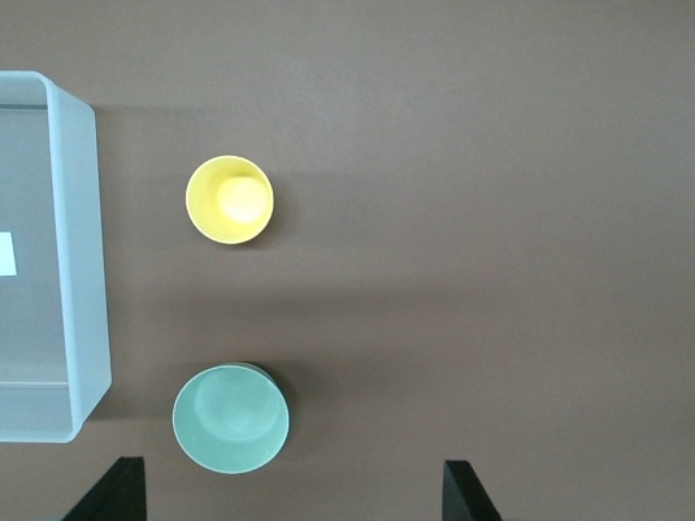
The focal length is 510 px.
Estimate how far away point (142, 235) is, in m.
0.53
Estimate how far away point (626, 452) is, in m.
0.59
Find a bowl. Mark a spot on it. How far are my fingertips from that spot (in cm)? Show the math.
Where the fingertips would meet: pixel (297, 467), depth ≈ 16.4 cm
Bowl: pixel (230, 417), depth ≈ 57.0 cm
Ahead = object depth - fingertip depth = 57.0 - 16.4 = 40.6 cm
Right of the fingertips ≈ -10.1 cm
Down from the fingertips ≈ 9.7 cm
Total distance = √(ahead² + right² + down²) = √(40.6² + (-10.1)² + 9.7²) = 42.9 cm
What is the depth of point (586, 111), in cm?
51.6
